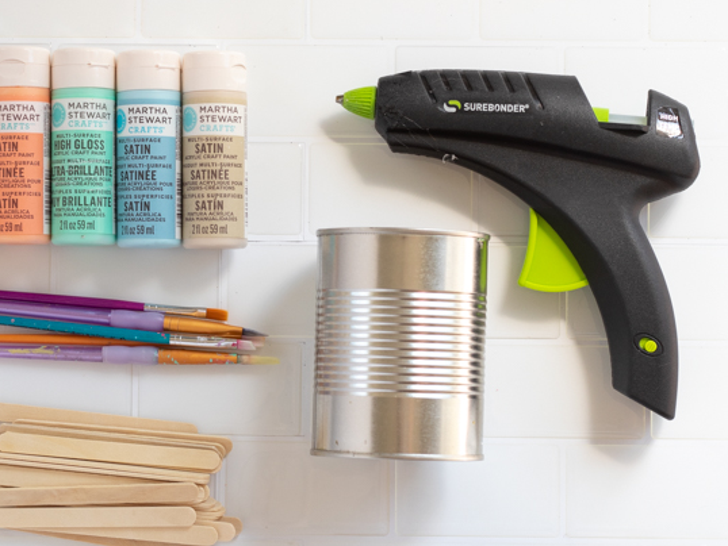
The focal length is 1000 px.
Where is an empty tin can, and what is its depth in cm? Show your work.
Location: (401, 343)
Opposite edges: (395, 457), (403, 230)
Apparent span = √((403 - 395)² + (457 - 230)²) = 227 px
Physical span ≈ 10.9 cm
Distance from the camera = focal length × physical span / apparent span = 1000 × 10.9 / 227 = 48.0 cm
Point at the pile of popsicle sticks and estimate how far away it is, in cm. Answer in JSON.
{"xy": [103, 481], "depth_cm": 52.2}
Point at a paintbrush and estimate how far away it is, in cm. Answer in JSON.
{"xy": [84, 354], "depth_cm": 53.1}
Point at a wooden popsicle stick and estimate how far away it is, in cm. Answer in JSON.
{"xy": [89, 496], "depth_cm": 51.6}
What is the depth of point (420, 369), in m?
0.477
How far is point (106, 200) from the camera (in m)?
0.516
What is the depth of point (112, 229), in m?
0.520
